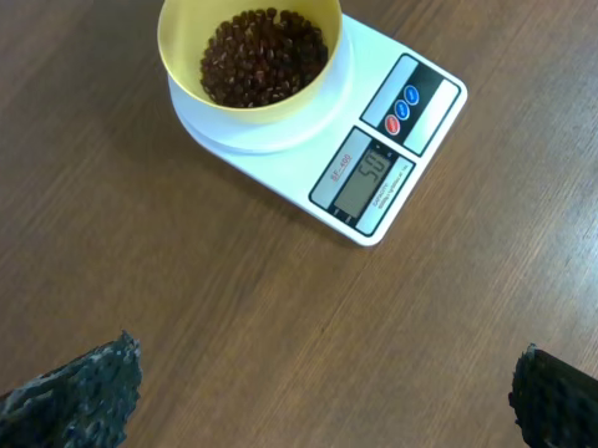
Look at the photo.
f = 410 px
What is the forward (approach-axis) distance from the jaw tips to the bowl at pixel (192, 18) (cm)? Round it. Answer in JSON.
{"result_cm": 25}
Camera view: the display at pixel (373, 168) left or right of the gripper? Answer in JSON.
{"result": "right"}
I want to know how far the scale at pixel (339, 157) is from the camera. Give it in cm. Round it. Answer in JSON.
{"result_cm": 30}
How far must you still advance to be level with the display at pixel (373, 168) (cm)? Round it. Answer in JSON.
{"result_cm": 22}
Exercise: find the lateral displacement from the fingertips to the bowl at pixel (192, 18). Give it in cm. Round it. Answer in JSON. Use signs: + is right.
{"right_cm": -10}
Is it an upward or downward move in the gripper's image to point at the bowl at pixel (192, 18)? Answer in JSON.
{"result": "up"}
